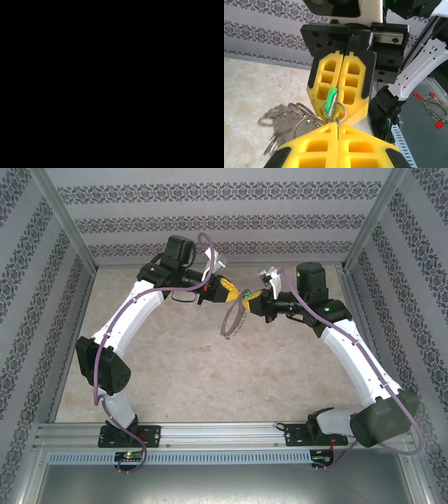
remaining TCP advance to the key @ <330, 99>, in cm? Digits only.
2.4
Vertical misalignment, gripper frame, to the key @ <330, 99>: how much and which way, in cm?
up by 0.7
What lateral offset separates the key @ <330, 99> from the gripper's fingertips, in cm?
left by 0.6
